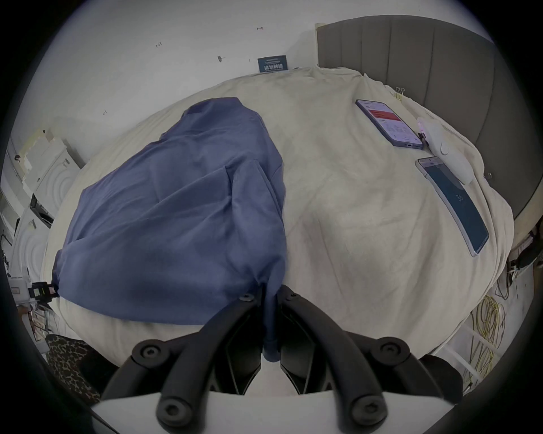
Question: whats closer to the camera the spot at pixel (368, 159) or the spot at pixel (213, 262)
Answer: spot at pixel (213, 262)

Question: I want to know how far the spot at pixel (257, 114) is from the spot at pixel (368, 159). Answer in centimeters. Just the number.
Answer: 20.2

Question: Say the depth of the spot at pixel (255, 202). Answer in centimeters. Just the number.
Answer: 15.1

Question: Quick one: depth of the spot at pixel (290, 218)? Answer in centimeters. Just the number.
Answer: 14.4

Question: Which is farther out, the spot at pixel (320, 271) or the spot at pixel (257, 114)?
Answer: spot at pixel (257, 114)

